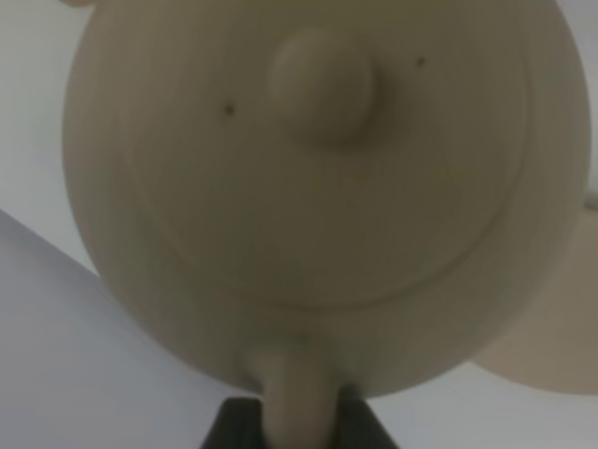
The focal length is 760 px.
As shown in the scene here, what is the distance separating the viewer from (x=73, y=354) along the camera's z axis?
0.39m

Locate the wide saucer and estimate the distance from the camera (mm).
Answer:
(588, 301), 276 mm

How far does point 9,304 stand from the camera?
0.38 meters

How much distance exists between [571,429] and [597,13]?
18.0cm

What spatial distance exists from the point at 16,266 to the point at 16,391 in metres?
0.06

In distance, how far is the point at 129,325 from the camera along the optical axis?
39.3 centimetres

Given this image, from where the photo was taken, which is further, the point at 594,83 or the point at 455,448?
the point at 455,448

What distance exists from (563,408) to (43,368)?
0.25 metres

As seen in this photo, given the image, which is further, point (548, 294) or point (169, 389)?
point (169, 389)

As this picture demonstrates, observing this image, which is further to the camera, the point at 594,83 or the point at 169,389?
the point at 169,389

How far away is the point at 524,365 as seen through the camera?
30.3cm

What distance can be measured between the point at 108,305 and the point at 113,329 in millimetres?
13

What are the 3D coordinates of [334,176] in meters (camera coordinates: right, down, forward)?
(0.005, -0.007, 0.107)

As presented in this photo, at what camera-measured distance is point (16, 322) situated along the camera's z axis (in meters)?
0.38

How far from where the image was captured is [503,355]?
303 mm

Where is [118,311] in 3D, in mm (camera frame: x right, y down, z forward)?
(-93, 45, 391)

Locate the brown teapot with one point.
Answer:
[326, 152]

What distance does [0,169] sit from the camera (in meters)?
0.35

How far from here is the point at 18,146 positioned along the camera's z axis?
1.107 feet
